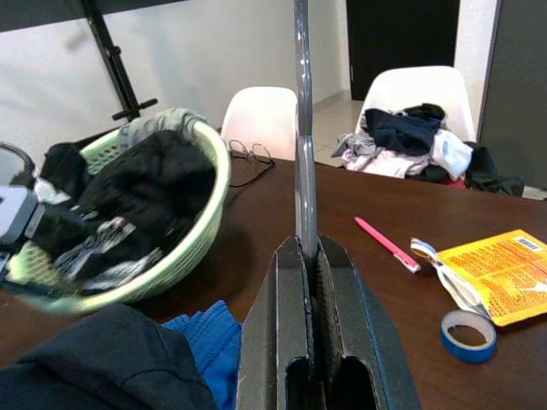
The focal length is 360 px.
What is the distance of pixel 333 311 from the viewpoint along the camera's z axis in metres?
0.07

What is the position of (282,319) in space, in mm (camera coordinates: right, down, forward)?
(2, 23, 73)

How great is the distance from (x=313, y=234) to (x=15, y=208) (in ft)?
1.04

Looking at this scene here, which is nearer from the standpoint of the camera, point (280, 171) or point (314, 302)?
point (314, 302)

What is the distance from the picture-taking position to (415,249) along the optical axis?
43.4 cm

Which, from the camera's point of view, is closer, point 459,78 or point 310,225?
point 310,225

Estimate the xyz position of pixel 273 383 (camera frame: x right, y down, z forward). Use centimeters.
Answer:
(0.0, 3.1, 6.3)

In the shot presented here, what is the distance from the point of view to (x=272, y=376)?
0.06 metres

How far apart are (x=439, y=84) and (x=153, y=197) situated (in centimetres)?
91.2

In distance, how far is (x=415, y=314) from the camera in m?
0.38

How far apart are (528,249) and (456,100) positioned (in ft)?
2.37

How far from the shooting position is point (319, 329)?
0.256 feet

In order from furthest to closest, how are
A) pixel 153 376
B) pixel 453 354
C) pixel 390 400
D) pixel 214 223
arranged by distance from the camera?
pixel 214 223
pixel 453 354
pixel 153 376
pixel 390 400

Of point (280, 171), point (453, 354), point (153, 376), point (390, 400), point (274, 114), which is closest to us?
point (390, 400)

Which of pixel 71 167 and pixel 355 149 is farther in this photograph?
pixel 355 149

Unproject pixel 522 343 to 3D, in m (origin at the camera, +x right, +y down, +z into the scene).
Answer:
(0.225, 0.125, 0.326)

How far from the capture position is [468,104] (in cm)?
100.9

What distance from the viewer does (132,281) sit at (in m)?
0.39

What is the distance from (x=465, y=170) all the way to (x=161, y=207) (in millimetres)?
827

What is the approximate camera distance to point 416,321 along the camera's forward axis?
368 mm

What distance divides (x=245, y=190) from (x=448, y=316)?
1.400ft

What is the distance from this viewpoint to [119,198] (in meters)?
0.47

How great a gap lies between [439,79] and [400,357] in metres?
1.14
